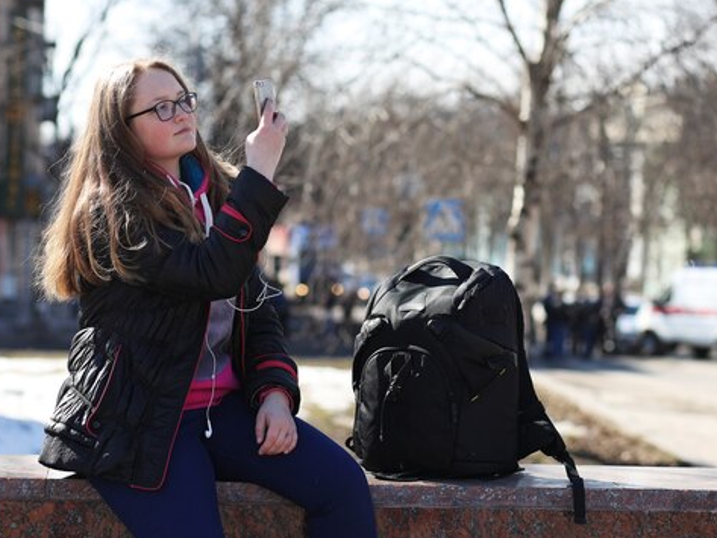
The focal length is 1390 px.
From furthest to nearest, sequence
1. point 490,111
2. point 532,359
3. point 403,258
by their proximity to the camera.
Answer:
point 532,359 → point 403,258 → point 490,111

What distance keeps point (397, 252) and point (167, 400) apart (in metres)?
20.2

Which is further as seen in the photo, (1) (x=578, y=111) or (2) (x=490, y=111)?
(2) (x=490, y=111)

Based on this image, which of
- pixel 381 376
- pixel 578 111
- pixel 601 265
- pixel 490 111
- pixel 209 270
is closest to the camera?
pixel 209 270

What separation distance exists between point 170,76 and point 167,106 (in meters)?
0.10

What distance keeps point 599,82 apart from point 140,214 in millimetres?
10140

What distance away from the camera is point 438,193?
23.5 metres

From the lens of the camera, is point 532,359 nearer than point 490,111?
No

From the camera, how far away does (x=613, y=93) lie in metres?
13.0

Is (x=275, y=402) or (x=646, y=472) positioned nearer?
(x=275, y=402)

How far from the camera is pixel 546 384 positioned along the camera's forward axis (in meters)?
16.1

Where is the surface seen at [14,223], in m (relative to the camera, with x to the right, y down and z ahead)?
(-10.16, -1.34, 41.20)

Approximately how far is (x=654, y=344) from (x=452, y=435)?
30.7 meters

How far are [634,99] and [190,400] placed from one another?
10.5m

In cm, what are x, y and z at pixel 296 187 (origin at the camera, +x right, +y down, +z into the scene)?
(-91, -120, 2042)

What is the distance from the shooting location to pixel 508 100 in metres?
13.9

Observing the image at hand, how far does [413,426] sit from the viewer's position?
4.18 m

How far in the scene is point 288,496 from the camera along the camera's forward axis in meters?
3.79

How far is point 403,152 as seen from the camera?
18.7 meters

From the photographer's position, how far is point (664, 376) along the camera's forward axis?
24053 mm

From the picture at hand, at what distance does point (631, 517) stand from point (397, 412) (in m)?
0.82

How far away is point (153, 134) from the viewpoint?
3.74 m

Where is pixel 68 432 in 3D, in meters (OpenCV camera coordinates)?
(-0.74, 0.42, 3.56)
